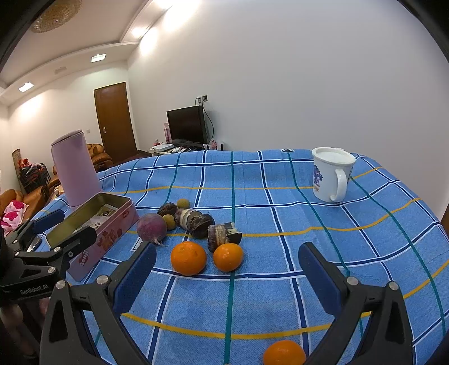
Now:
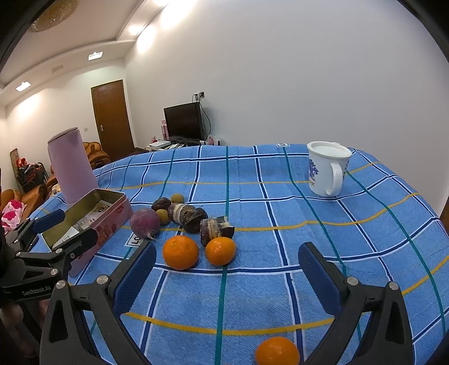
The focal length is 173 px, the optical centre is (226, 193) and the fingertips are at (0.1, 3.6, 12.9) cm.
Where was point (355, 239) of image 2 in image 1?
[358, 244]
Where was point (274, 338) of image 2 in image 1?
[281, 341]
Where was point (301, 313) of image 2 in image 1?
[307, 317]
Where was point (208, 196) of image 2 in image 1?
[214, 202]
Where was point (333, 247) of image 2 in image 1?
[337, 253]
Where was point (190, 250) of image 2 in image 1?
[198, 256]
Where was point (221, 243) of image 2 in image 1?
[229, 249]
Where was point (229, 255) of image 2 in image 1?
[237, 261]
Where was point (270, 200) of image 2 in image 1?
[276, 205]
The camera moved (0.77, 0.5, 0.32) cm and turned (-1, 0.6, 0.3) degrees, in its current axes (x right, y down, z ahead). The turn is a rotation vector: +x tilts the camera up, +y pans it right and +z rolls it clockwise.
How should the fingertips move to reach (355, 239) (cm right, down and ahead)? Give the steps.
In image 1: (358, 244)
Lens distortion: too large to triangulate
Depth by eye ~ 20.7 cm
Right of the camera ~ 20.1 cm
Down from the camera ~ 7.1 cm
From the fingertips = (right, down, depth) - fingertips = (20.1, 7.1, 20.7) - (0.1, 3.6, 12.9) = (20.0, 3.5, 7.8) cm
Between the fingers? no
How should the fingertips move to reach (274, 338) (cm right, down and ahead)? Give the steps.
In image 1: (281, 341)
Lens distortion: too large to triangulate
Depth by eye ~ 11.5 cm
Right of the camera ~ 4.4 cm
Down from the camera ~ 13.6 cm
From the fingertips = (right, down, depth) - fingertips = (4.4, 13.6, 11.5) - (0.1, 3.6, 12.9) = (4.3, 10.0, -1.4) cm
Between the fingers? no
